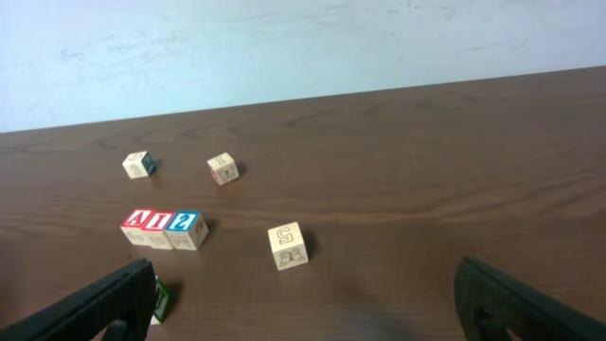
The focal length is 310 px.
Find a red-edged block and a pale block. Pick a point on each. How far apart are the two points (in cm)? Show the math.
Red-edged block: at (154, 228), depth ~ 32.8 cm
Pale block: at (222, 164), depth ~ 41.2 cm
Difference in the image plane ~ 8.7 cm
Depth difference = 41.2 - 32.8 = 8.4 cm
Distance = sqrt(difference in the image plane**2 + depth difference**2) = sqrt(8.7**2 + 8.4**2) = 12.1 cm
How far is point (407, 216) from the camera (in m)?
0.325
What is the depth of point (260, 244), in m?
0.327
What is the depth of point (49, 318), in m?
0.062
